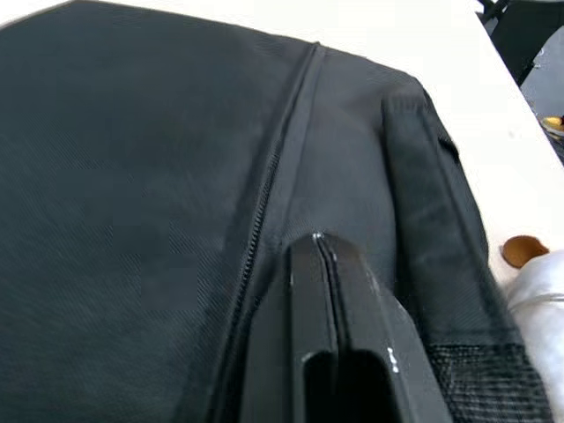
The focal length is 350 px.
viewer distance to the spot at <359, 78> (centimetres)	19.7
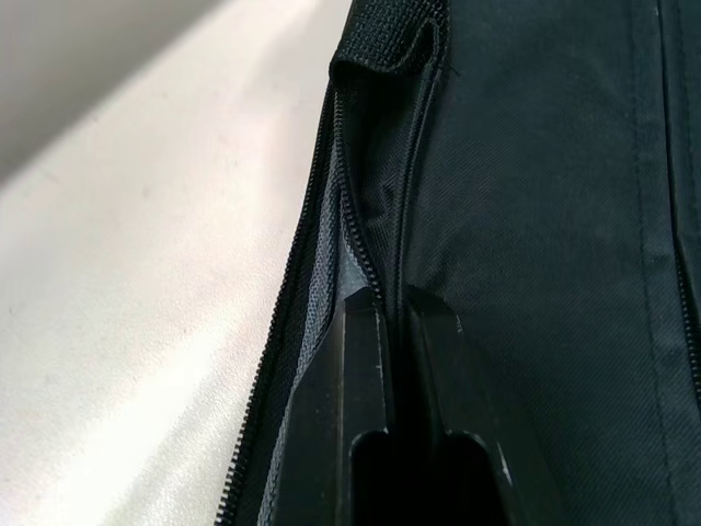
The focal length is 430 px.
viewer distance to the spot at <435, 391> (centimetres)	6.2
